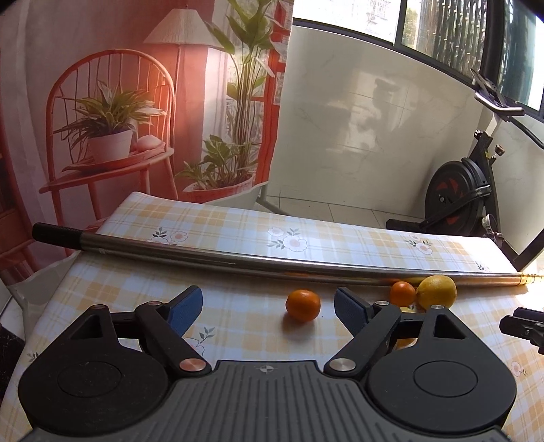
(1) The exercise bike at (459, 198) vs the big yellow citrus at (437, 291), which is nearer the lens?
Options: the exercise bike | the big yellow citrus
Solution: the big yellow citrus
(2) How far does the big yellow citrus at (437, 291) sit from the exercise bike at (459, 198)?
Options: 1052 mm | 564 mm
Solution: 1052 mm
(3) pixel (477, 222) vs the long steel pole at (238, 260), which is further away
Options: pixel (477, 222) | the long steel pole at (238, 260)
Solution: pixel (477, 222)
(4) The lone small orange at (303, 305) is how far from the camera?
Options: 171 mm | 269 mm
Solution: 269 mm
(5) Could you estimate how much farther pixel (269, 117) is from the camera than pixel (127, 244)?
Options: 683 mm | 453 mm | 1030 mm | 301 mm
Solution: 683 mm
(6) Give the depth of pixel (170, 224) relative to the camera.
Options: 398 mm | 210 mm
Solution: 398 mm
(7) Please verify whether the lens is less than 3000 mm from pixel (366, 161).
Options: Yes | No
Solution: Yes
